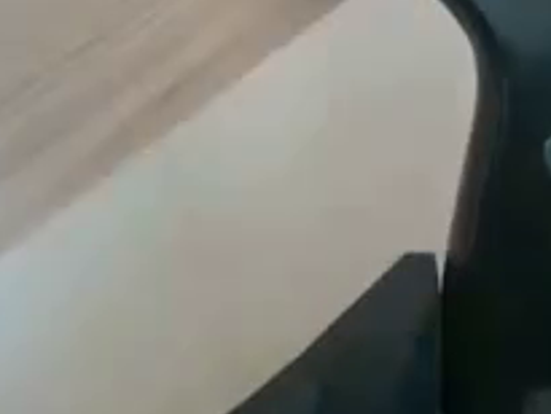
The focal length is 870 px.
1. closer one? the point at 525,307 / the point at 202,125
The point at 525,307
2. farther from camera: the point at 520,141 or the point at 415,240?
The point at 415,240
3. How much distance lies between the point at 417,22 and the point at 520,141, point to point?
Around 0.110 metres
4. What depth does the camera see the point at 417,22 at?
Around 0.194 metres
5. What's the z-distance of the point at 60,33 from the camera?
Around 0.170 metres
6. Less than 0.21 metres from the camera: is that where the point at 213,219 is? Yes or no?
Yes
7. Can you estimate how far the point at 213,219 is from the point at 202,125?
Around 0.019 metres
